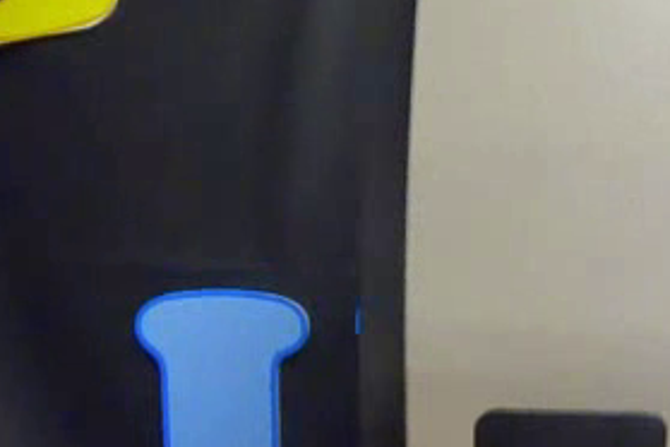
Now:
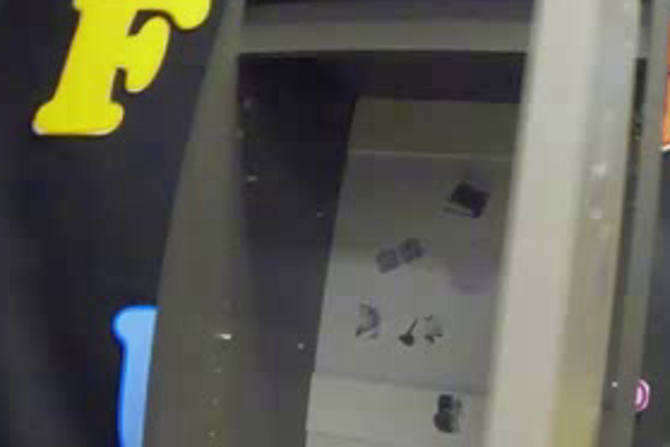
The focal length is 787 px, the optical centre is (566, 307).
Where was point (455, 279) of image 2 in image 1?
hidden
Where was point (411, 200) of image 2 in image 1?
hidden
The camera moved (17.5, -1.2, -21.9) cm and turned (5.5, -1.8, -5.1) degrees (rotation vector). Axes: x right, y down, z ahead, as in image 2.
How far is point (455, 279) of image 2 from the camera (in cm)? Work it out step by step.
Match in image 1: hidden, so can't triangulate
Estimated depth ≈ 87.0 cm
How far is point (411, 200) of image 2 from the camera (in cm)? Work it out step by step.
Match in image 1: hidden, so can't triangulate
Estimated depth ≈ 88.8 cm
